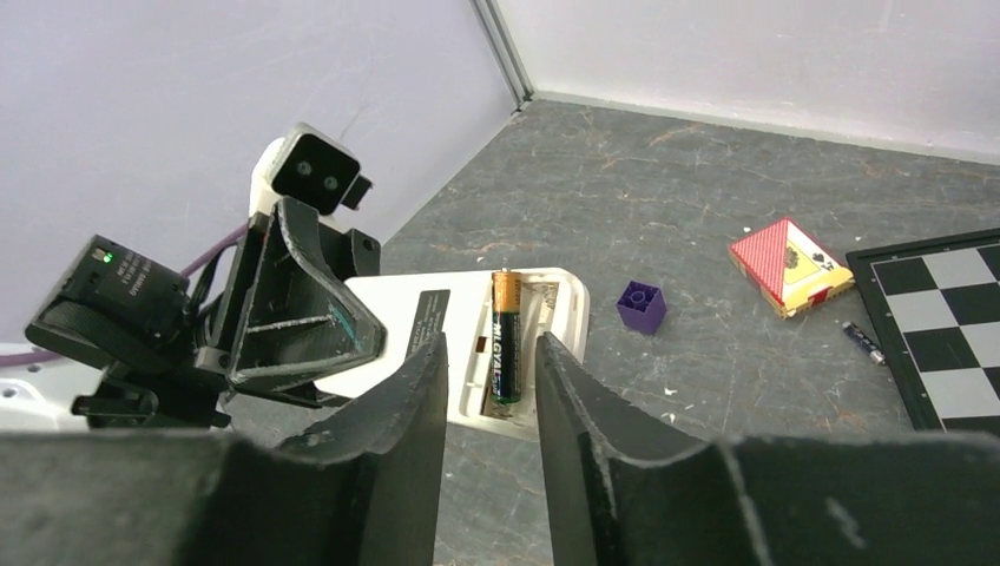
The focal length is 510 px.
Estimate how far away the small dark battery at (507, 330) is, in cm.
16.1
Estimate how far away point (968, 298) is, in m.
0.388
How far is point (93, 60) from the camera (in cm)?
56.3
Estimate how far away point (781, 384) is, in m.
0.426
